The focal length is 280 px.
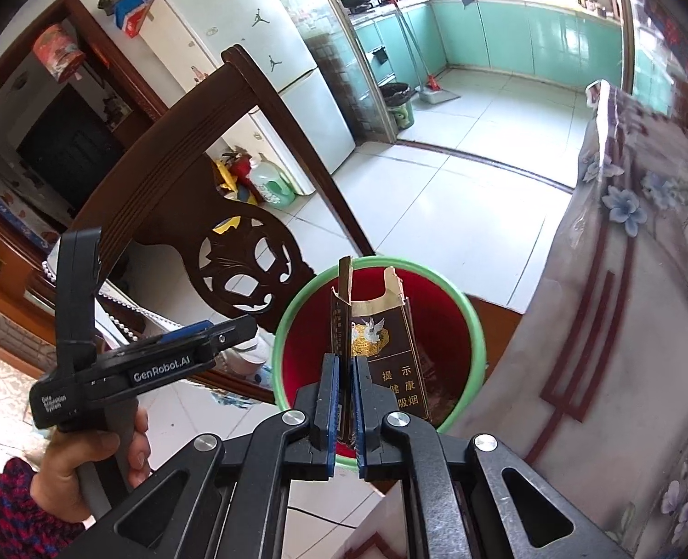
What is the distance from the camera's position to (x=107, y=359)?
10.2cm

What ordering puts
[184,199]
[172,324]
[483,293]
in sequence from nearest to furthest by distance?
[184,199] → [172,324] → [483,293]

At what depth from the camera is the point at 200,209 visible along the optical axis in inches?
13.07

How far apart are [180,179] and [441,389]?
48.5 cm

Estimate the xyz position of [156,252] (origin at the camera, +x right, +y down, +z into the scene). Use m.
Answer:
(-1.613, -0.245, 2.054)

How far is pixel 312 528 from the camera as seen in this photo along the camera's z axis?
0.704 meters

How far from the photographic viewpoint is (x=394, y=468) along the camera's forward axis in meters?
0.064

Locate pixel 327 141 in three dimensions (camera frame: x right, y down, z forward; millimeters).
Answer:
(-90, -791, 1494)

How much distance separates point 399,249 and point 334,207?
759 millimetres

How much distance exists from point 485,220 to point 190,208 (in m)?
1.113

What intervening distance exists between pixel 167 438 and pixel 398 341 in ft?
5.425

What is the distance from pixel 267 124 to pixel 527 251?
50.50 inches

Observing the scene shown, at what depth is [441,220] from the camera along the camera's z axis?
1.165 metres

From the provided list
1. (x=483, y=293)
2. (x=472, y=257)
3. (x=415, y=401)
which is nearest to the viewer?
(x=415, y=401)

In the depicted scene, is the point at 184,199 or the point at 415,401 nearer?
the point at 415,401

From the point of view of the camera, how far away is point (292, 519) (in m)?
0.740

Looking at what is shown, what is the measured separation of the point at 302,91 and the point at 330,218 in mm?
705

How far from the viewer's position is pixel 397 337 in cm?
13.1

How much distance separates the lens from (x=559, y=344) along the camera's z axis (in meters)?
0.154

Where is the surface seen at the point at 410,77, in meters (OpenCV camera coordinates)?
(0.488, -1.482, 1.645)

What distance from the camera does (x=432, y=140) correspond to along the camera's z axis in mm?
1472

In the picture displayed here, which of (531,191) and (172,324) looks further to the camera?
(531,191)

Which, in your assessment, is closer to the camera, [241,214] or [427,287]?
[427,287]
